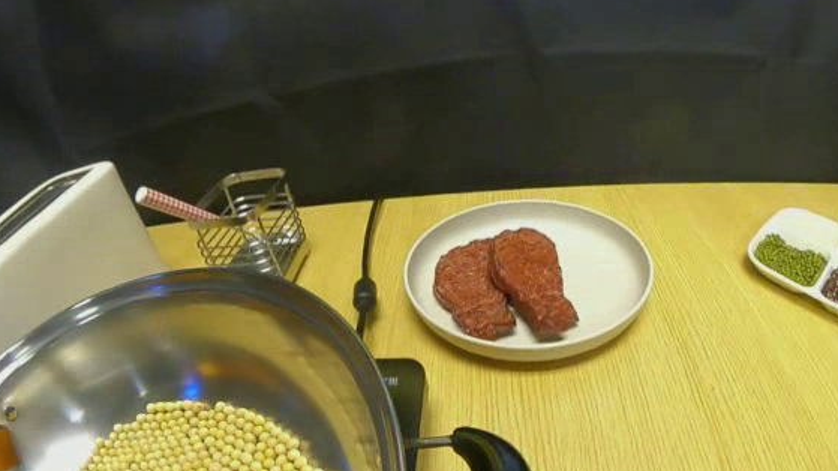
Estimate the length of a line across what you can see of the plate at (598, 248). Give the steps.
Real span ≈ 20.2 cm
Edges: (405, 280), (651, 280)
Span in the image = 651 - 405 = 246 px
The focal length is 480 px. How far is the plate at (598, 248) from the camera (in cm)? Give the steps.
Depth = focal length * real span / span in the image = 480 * 20.2 / 246 = 39.4 cm
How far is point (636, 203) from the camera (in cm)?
50.3
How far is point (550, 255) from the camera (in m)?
0.407
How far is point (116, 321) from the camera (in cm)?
22.5
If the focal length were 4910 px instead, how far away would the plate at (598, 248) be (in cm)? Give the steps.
Depth = focal length * real span / span in the image = 4910 * 20.2 / 246 = 403.2 cm
